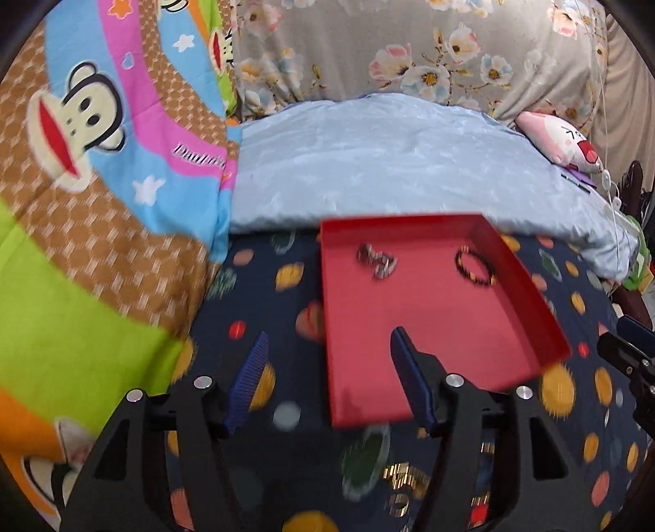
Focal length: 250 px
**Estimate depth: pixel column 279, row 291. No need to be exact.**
30 centimetres

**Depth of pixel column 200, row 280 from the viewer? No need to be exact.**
29 centimetres

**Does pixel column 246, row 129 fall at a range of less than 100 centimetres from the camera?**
yes

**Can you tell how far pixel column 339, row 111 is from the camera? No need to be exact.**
80 centimetres

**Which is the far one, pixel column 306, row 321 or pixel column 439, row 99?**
pixel column 439, row 99

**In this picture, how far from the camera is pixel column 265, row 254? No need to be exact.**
35 centimetres

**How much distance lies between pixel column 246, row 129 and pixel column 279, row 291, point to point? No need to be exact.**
63 centimetres

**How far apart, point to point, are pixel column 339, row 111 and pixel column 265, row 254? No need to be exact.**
72 centimetres

